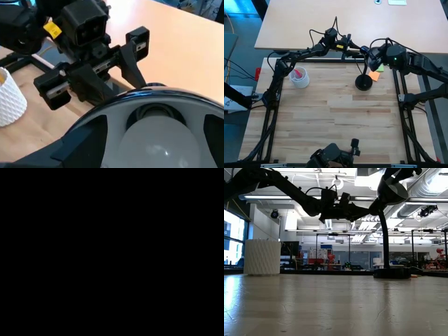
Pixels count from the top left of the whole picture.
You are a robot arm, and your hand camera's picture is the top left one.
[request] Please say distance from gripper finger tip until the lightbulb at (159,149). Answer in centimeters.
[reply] 3.1 centimeters
